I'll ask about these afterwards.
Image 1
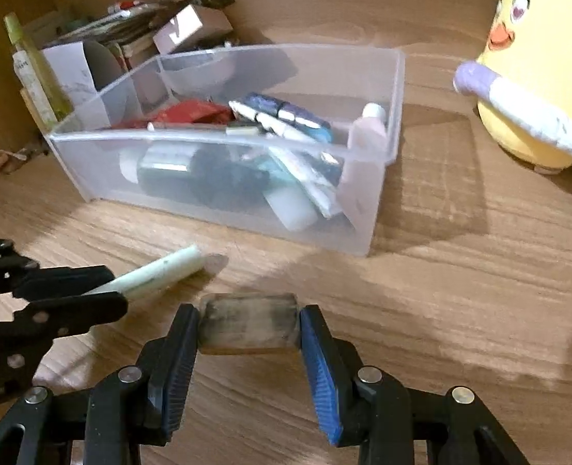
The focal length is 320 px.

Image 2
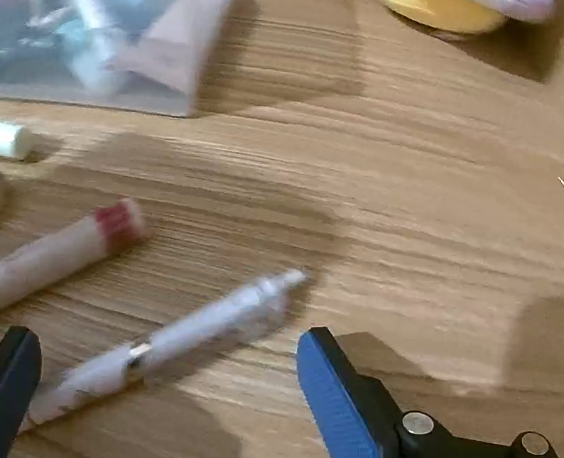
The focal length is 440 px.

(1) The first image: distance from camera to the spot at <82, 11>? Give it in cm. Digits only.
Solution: 37.1
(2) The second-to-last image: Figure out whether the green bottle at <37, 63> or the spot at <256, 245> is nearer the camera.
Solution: spot at <256, 245>
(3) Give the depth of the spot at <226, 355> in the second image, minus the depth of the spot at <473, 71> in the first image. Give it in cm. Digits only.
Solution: -6.3
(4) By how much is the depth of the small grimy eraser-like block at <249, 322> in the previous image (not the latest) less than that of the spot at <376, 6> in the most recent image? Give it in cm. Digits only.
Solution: 17.1
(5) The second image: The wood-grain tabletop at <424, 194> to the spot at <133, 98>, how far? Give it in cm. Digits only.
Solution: 13.5
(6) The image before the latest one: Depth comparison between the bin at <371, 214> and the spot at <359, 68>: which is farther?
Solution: spot at <359, 68>
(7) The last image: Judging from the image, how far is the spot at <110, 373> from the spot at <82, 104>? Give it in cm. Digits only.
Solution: 13.5
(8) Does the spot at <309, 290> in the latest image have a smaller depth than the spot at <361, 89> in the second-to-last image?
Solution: Yes
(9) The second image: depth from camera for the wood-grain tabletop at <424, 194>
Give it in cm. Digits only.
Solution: 18.1
